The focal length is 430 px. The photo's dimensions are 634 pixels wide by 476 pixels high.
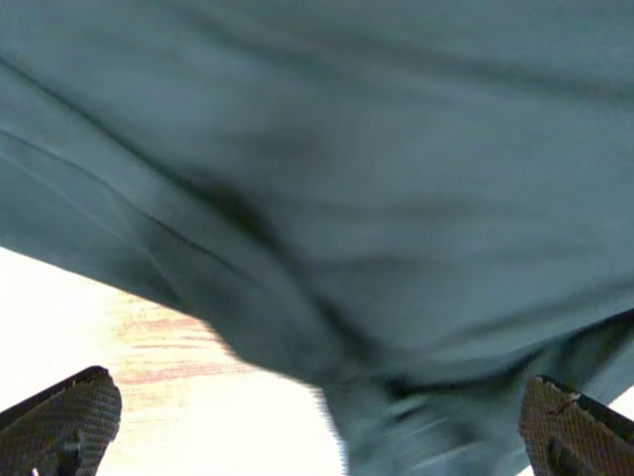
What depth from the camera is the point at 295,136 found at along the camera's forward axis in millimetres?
223

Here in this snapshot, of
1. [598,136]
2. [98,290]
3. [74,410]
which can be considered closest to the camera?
[74,410]

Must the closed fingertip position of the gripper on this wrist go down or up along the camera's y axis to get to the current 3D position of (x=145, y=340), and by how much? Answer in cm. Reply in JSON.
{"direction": "down", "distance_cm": 2.5}

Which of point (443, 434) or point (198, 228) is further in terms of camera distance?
point (443, 434)

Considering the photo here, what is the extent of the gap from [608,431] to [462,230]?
6.68 inches

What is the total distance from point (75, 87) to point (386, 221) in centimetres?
17.6

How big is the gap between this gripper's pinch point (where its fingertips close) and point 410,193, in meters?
0.15

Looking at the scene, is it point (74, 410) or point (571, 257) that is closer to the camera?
point (74, 410)

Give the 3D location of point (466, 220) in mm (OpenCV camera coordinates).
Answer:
(80, -10, 229)

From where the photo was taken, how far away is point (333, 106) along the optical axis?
0.720 ft

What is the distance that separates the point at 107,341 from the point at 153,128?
125 millimetres

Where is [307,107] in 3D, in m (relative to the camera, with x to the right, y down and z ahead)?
(-0.005, -0.067, 0.220)

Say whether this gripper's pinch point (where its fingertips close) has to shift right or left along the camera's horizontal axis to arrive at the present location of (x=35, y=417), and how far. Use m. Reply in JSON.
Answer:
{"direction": "left", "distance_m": 0.045}

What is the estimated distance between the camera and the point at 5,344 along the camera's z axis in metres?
0.25

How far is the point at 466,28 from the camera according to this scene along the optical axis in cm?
21.1

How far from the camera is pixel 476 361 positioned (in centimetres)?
24.5

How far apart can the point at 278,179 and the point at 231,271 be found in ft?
0.19

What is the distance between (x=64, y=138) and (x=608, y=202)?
0.953 feet

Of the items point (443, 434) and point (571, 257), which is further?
point (443, 434)

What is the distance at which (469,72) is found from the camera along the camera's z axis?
215 mm

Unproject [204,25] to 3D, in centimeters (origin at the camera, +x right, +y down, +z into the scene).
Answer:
(-5.6, -10.6, 21.3)

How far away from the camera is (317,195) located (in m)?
0.23

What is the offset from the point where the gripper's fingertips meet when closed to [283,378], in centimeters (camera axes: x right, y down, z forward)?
(-1.9, 4.8, 15.5)

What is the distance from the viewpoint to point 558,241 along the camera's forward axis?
0.23 metres

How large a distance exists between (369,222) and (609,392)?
0.566 ft

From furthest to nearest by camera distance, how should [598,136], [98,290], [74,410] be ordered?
[98,290] > [598,136] > [74,410]

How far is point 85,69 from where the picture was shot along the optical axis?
8.60 inches
